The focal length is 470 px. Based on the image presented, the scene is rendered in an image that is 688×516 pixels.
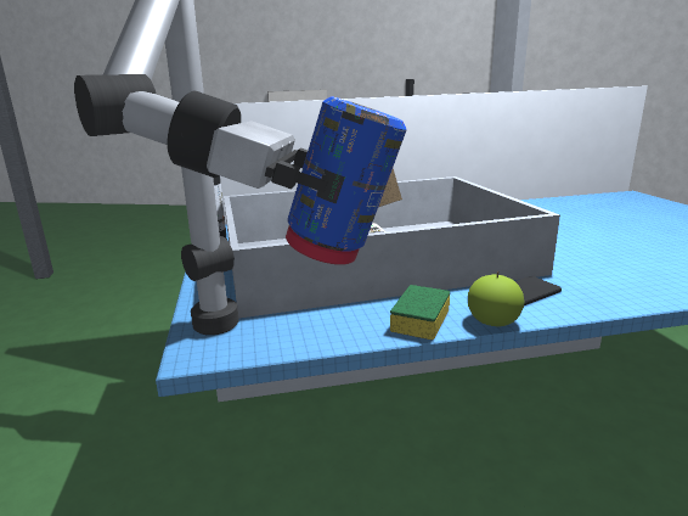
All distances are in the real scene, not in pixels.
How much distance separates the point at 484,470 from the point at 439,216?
26.65 inches

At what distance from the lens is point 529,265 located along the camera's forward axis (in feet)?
2.967

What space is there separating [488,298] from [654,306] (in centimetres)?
31.3

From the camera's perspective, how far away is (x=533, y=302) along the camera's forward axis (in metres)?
0.813

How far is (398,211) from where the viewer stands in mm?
1221

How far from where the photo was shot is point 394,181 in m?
1.001

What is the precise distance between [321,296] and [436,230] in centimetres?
23.1

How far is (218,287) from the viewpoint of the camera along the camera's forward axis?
0.721 m

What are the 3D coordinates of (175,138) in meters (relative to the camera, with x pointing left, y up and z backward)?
(0.154, 0.110, -0.422)

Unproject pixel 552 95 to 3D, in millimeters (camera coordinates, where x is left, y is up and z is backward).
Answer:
(-622, 485, -1417)

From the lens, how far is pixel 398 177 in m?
1.400

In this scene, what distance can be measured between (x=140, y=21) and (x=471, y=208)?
0.870 m

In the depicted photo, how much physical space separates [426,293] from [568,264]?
383mm

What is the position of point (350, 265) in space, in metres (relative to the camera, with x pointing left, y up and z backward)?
(-0.011, -0.013, -0.804)

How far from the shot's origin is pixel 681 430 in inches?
54.79

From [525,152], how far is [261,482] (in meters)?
1.213

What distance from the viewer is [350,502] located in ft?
3.834

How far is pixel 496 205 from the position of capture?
1.057m
